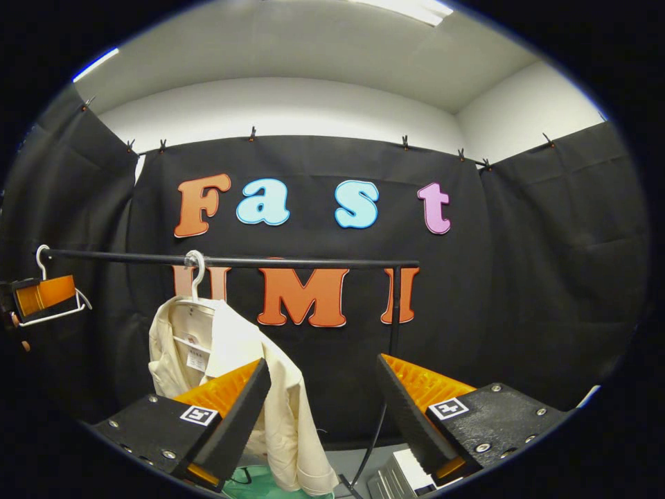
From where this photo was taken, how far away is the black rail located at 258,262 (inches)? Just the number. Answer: 14.6
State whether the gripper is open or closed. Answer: The gripper is open.
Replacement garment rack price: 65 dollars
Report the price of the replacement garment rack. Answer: The replacement garment rack costs 65 dollars.
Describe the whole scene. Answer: A cream garment hangs from a black clothes rail in front of a black fabric backdrop with colourful letters on it. Two gripper fingers with orange parts reach in from the bottom of the view, and another hanger is at the left end of the rail.
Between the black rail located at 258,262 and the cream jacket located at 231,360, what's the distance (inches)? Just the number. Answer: 7.8
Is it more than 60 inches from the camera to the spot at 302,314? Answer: No
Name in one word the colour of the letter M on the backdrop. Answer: Orange
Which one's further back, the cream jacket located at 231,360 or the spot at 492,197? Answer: spot at 492,197
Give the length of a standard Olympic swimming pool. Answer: 50 metres
